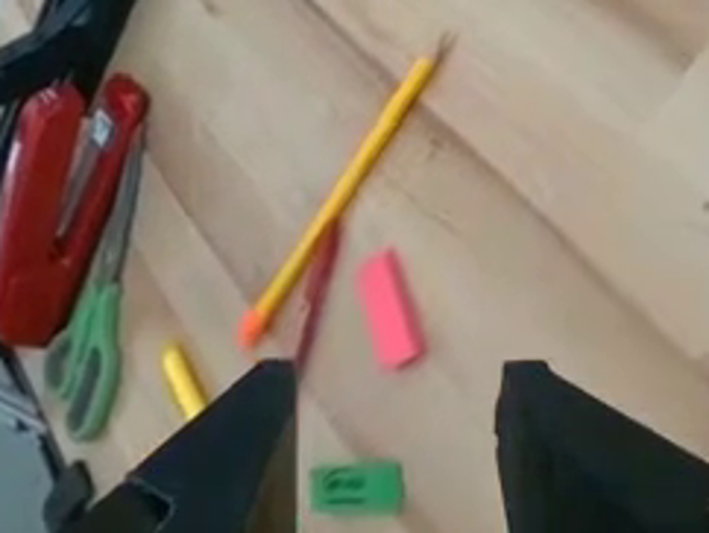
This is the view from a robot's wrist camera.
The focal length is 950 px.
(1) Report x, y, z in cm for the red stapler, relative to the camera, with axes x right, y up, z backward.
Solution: (-14.4, 5.5, -55.2)
